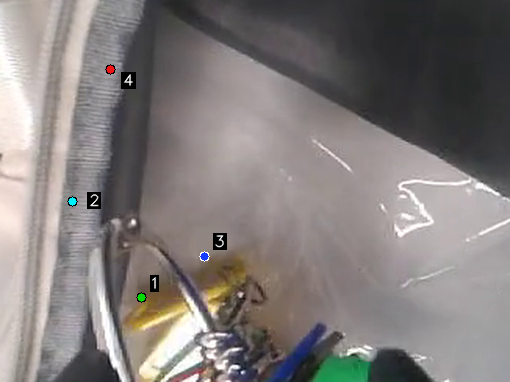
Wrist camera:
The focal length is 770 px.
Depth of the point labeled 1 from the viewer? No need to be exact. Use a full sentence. Relative to the camera, the point labeled 1 sits at a depth of 269 millimetres.
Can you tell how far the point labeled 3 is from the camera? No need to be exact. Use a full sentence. The point labeled 3 has a depth from the camera of 268 millimetres.
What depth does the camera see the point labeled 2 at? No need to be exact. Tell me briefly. The depth at the point labeled 2 is 180 millimetres.
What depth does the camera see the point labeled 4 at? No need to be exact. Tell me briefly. The point labeled 4 sits 173 millimetres from the camera.
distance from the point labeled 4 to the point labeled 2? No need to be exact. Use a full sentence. The 3D distance between the point labeled 4 and the point labeled 2 comes to 33 millimetres.
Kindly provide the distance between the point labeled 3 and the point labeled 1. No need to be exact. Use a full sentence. The vector from the point labeled 3 to the point labeled 1 has a length of 26 millimetres.
